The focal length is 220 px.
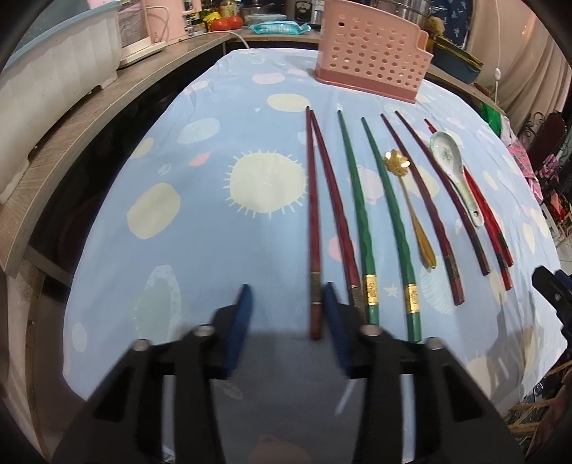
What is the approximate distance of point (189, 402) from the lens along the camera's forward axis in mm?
42

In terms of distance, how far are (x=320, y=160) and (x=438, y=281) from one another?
14.0 cm

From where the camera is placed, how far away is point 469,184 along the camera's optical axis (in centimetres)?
18.7

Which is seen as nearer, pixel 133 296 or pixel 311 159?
pixel 133 296

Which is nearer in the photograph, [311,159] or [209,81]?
[311,159]

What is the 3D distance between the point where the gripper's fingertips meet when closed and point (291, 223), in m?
0.046

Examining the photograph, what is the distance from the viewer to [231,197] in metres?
0.160

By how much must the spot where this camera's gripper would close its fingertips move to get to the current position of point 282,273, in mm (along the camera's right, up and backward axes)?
(-2, 9, -3)

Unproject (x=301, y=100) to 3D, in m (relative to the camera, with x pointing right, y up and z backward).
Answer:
(0.018, 0.167, -0.243)

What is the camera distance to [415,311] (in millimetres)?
120

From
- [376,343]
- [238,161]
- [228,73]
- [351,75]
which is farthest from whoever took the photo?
[228,73]

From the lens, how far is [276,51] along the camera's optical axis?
1.259 ft

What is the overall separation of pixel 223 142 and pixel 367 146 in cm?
14.3

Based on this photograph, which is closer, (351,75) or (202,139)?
(202,139)

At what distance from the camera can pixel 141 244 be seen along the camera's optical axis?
13.7 centimetres

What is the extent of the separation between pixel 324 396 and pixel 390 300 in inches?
2.87

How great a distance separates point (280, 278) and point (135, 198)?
0.142m

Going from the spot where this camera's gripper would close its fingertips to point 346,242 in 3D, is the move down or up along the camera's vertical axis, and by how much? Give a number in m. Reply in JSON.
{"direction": "up", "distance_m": 0.028}

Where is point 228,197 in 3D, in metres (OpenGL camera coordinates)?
(-0.044, 0.026, -0.160)

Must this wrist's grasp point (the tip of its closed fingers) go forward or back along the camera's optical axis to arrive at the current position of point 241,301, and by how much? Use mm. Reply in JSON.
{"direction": "back", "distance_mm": 28}

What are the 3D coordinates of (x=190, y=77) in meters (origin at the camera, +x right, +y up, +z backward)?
(-0.204, 0.326, -0.346)

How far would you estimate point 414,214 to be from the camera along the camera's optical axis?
16.3 centimetres

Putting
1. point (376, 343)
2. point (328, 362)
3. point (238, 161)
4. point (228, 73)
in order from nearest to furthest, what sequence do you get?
point (376, 343) < point (328, 362) < point (238, 161) < point (228, 73)

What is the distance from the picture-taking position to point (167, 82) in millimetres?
283

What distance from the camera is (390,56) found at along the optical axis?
0.225 meters

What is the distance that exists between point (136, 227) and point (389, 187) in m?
0.211

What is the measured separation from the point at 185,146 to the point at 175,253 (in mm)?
117
